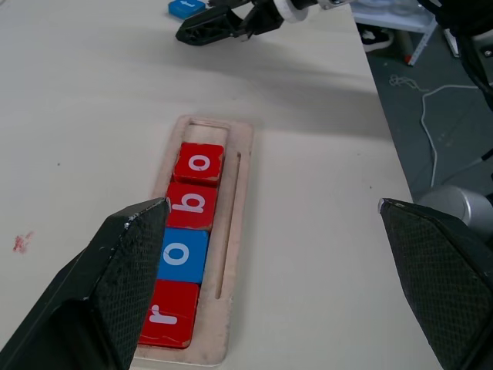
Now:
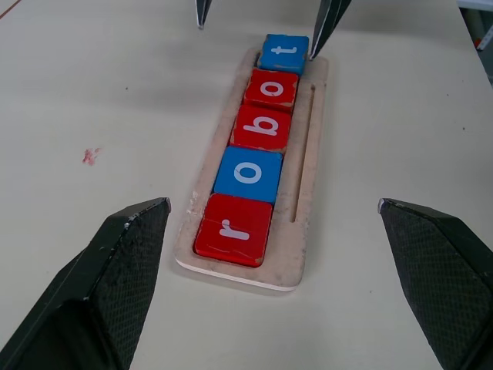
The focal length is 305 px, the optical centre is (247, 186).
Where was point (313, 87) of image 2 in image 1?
[239, 154]
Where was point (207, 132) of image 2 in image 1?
hidden
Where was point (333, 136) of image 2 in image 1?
[257, 206]
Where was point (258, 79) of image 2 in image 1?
[186, 152]
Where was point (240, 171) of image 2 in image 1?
[169, 253]
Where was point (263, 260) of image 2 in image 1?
[190, 342]
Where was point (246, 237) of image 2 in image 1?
[174, 321]
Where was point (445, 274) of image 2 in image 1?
on the gripper
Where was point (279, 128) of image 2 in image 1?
[205, 204]
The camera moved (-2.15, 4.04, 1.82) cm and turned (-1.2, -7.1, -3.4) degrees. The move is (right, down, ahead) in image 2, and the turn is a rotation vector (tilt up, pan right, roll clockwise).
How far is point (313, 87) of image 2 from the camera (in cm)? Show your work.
In image 1: (239, 154)
Lens distortion: small
Corrected for the turn = (239, 154) rotated by (1.2, 7.1, 3.4) degrees = (279, 148)
Parallax in y = 148 - 87 = 61 px
Pixels from centre = 148 - 186 = -38 px
Depth = (focal length * move down - pixels from centre * move ahead) / parallax = (305 * 4.04 - (-38) * 1.82) / 61 = (1232.2 - (-69.16)) / 61 = 1301.36 / 61 = 21.3 cm
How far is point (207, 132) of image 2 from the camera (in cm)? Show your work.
In image 1: hidden, so can't triangulate
Depth ≈ 18.5 cm
